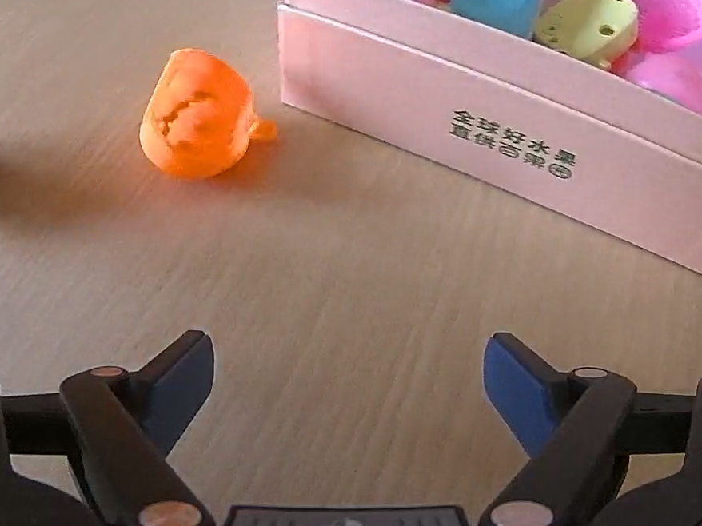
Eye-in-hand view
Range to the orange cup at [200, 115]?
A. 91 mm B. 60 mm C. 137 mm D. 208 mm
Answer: D
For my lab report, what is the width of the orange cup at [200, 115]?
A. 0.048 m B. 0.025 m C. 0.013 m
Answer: A
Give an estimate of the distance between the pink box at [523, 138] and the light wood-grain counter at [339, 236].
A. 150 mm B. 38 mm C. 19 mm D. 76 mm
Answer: D
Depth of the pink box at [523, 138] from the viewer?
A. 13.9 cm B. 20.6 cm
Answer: B
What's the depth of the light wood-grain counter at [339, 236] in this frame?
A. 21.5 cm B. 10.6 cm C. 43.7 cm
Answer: A
